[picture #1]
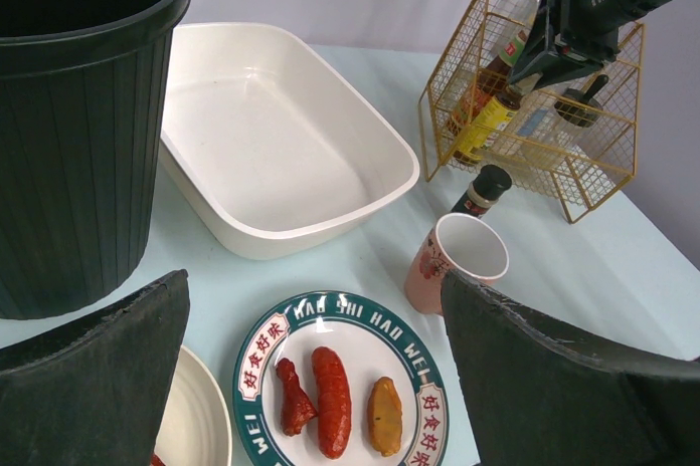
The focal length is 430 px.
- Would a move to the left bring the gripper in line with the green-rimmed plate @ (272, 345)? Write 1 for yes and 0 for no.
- 1
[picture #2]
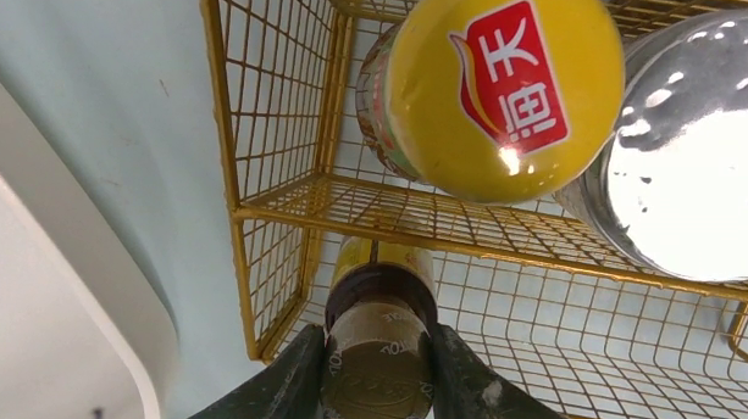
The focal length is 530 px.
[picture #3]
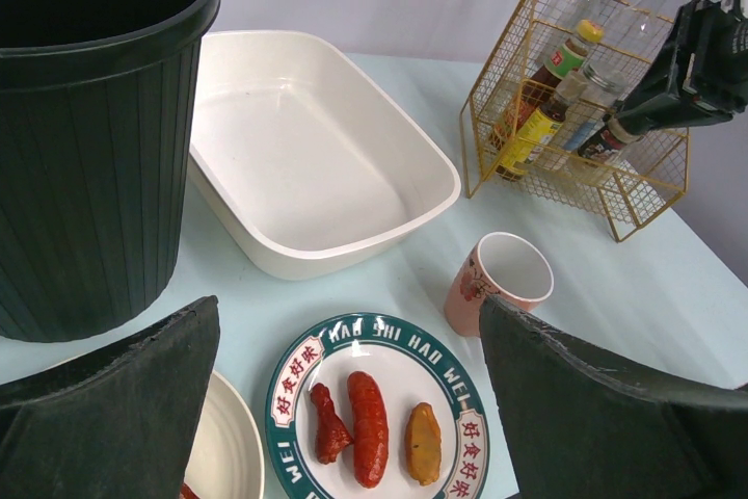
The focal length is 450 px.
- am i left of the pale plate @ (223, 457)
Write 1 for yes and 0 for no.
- 0
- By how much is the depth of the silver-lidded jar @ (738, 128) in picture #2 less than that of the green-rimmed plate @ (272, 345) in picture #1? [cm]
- 29.6 centimeters
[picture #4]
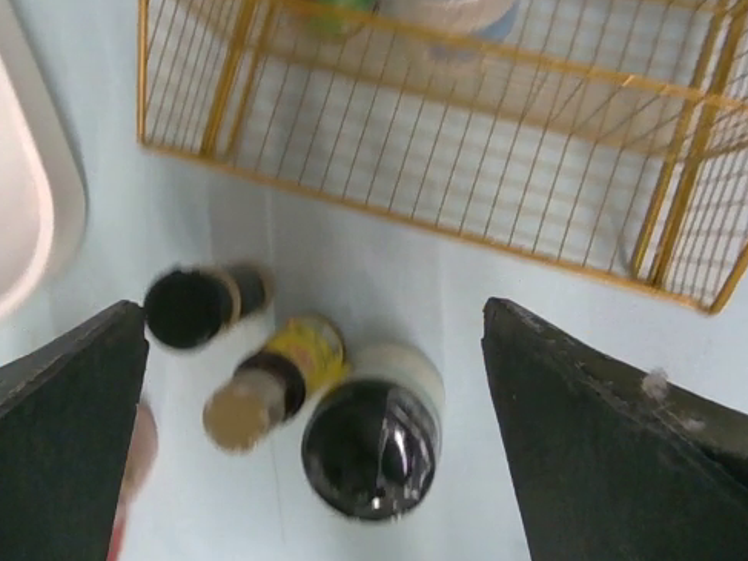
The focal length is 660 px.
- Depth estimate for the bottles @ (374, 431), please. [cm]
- around 29.3 centimeters
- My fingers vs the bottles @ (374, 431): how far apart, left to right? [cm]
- 2.6 centimeters to the right
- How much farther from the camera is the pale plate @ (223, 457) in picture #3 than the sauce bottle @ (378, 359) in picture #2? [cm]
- 22.0 centimeters
